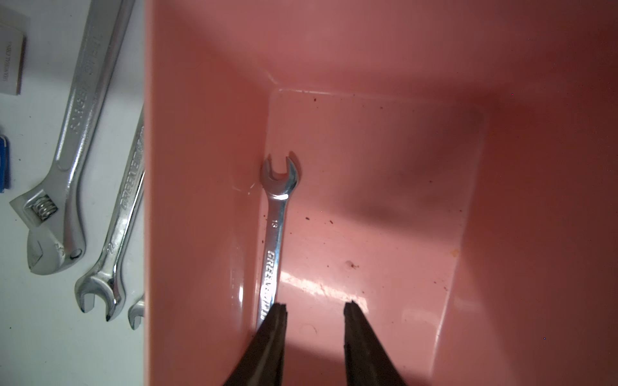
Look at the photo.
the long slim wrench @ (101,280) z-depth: 187mm
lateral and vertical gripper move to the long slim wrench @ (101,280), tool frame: left: 180mm, down: 59mm
